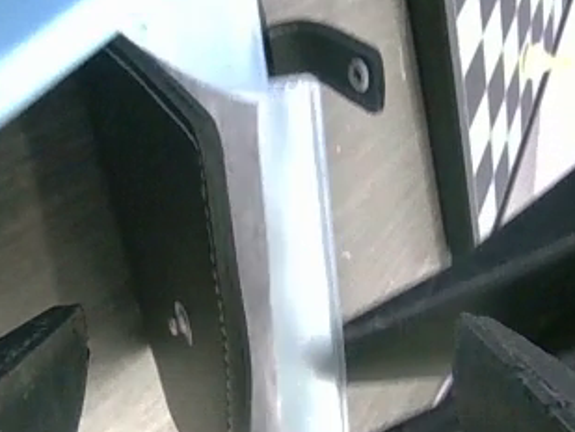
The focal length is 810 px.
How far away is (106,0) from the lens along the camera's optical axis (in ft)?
0.248

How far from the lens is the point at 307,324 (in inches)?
6.81

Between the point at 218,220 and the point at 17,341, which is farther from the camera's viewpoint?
the point at 218,220

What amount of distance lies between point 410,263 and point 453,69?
0.363 feet

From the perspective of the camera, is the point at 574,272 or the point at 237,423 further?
the point at 574,272

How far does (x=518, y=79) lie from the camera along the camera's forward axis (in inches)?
20.61

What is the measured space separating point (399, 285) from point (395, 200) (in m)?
0.051

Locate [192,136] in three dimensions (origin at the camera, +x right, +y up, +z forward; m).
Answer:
(-0.016, 0.014, 0.140)

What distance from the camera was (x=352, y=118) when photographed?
13.28 inches

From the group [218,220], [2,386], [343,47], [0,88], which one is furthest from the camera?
[343,47]

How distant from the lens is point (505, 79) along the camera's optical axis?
1.593ft

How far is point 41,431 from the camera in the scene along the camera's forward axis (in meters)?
0.122

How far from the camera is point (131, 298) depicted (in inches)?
8.48

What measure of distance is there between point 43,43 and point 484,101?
1.327 feet

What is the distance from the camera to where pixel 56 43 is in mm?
71

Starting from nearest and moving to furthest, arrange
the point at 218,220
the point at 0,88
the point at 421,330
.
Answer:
the point at 0,88
the point at 218,220
the point at 421,330

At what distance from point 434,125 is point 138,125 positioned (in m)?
0.284

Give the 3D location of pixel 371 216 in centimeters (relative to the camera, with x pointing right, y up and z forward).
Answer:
(3.9, 0.0, 37.2)

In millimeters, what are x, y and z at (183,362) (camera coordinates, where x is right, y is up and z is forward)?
(-25, -34, 189)

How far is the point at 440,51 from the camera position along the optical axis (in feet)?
1.262

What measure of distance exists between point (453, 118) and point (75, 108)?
264mm

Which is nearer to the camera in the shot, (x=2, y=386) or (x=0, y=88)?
(x=0, y=88)
